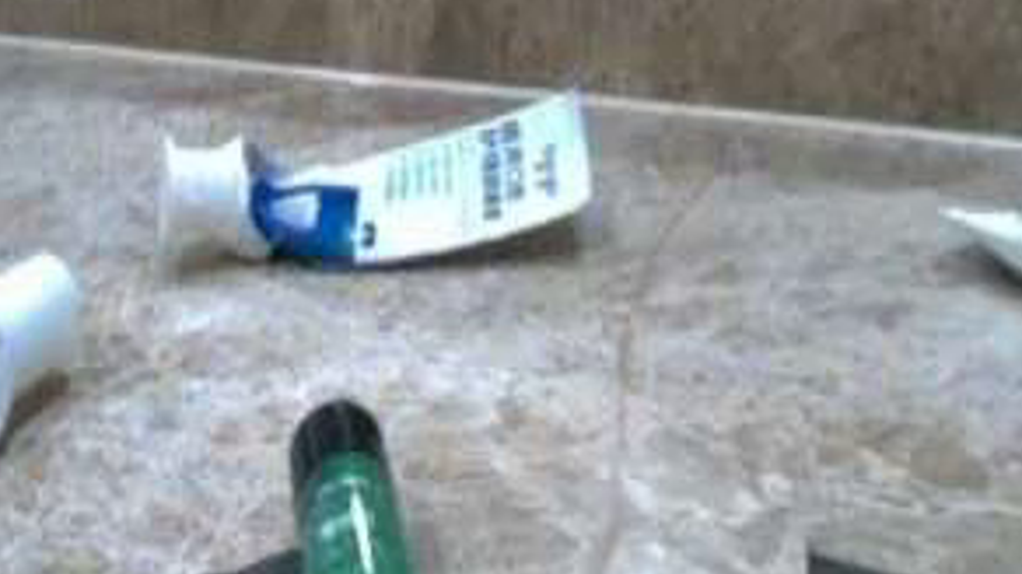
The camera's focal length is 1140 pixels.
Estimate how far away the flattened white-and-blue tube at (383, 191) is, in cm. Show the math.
Actual span ≈ 15.1 cm
Edge pixels: (160, 219), (588, 167)
Span in pixels = √((588 - 160)² + (219 - 167)²) = 431 px
Distance from the camera = focal length × actual span / span in pixels = 1140 × 15.1 / 431 = 39.9 cm
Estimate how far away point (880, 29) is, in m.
0.46
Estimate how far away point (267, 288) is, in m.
0.39
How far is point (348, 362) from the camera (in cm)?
34.9
